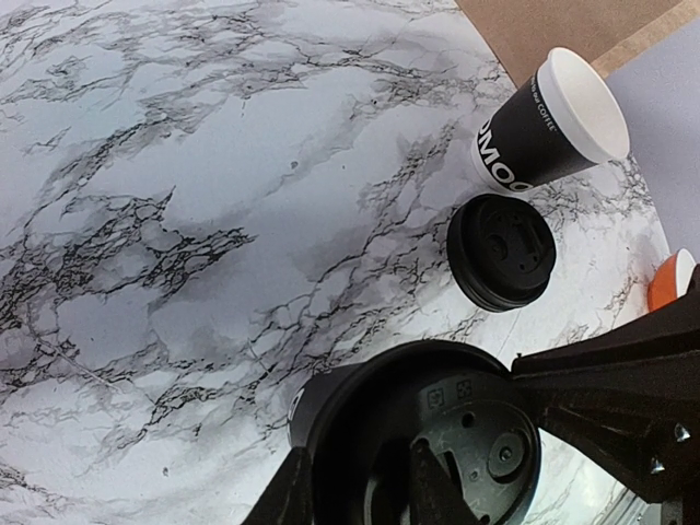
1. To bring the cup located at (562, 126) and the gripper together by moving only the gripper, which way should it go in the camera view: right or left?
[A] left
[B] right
B
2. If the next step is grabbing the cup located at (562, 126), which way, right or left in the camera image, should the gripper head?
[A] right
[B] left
A
